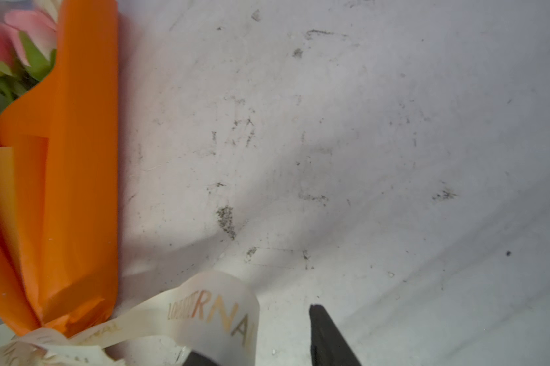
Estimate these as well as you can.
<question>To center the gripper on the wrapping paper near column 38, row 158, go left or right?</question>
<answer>left</answer>
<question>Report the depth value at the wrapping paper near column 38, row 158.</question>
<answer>19.7 centimetres</answer>
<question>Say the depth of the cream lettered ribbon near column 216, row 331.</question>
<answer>7.8 centimetres</answer>
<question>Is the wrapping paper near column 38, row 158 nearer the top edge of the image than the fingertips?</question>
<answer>yes</answer>
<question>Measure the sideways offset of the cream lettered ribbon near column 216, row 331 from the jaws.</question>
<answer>left: 1.7 centimetres</answer>
